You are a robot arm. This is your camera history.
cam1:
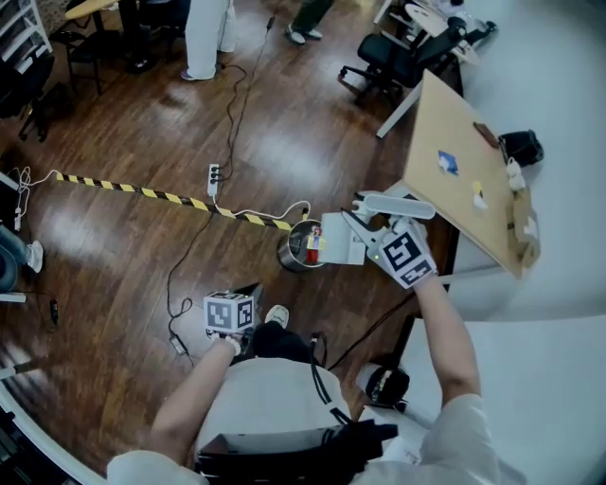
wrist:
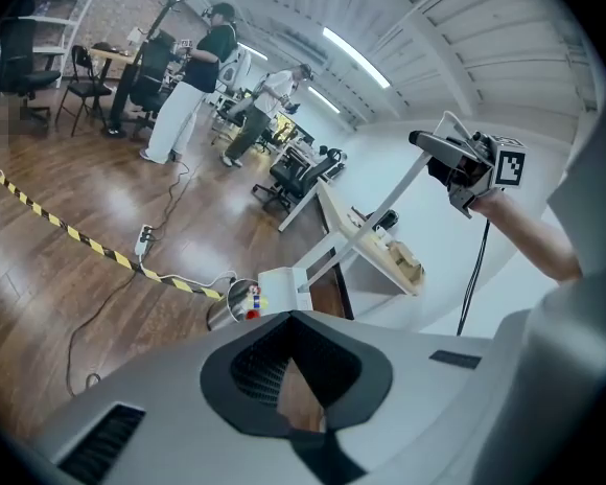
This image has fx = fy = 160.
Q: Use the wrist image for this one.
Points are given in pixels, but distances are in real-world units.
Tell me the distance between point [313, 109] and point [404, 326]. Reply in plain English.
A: Straight-line distance, point [313, 109] to point [404, 326]: 5.7m.
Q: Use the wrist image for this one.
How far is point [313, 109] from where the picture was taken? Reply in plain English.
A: The distance between the camera and point [313, 109] comes out to 4.0m.
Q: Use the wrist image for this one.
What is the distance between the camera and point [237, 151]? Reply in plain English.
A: The camera sees point [237, 151] at a depth of 1.9m.
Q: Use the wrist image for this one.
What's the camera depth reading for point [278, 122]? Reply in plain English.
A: Point [278, 122] appears at a camera distance of 3.9m.
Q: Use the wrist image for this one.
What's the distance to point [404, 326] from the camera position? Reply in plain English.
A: The camera sees point [404, 326] at a depth of 1.1m.
